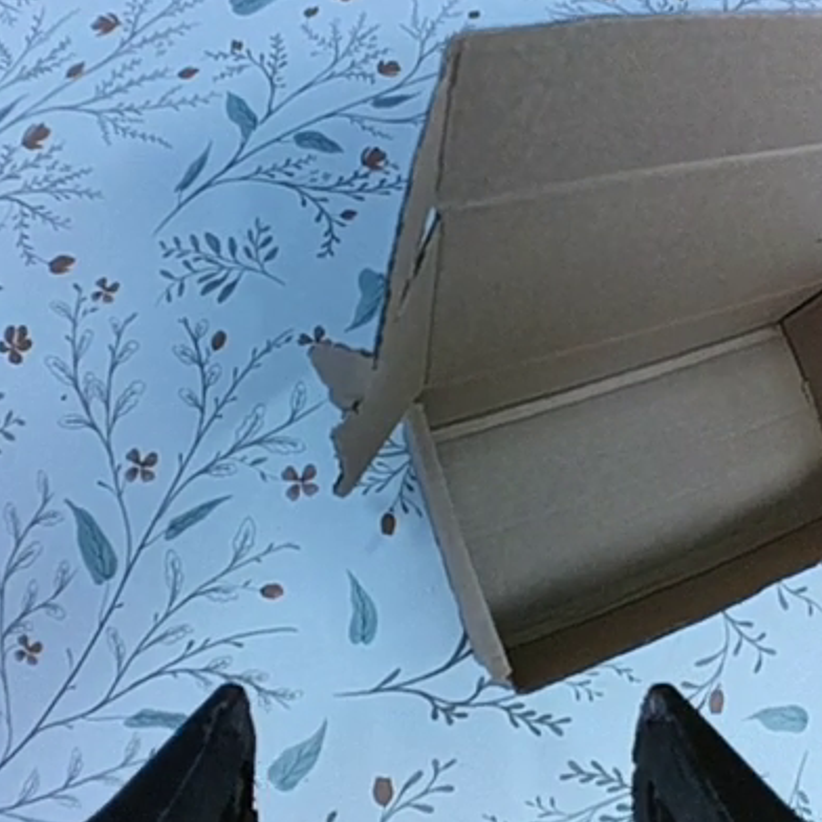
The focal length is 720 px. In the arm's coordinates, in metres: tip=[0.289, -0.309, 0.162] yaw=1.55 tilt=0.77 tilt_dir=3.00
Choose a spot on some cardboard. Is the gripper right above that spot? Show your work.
Cardboard: at (690, 242)
Going straight down, the gripper lands at: (395, 644)
Offset right in the picture ≈ 0.070 m
Offset up in the picture ≈ 0.107 m
Picture right, in the arm's axes = (cos(yaw), sin(yaw)) = (cos(1.55), sin(1.55)) = (0.021, 1.000)
Picture up, in the arm's axes = (-sin(yaw), cos(yaw)) = (-1.000, 0.021)
Move = offset right × picture right + offset up × picture up = 0.070 × (0.021, 1.000) + 0.107 × (-1.000, 0.021) = (-0.106, 0.072) m
Goal = tip + move = (0.289, -0.309) + (-0.106, 0.072) = (0.183, -0.237) m
Length of the move = √((-0.106)² + 0.072²) = 0.128 m
Lined up (within 0.02 m)? 0.128 ≥ 0.02, so no
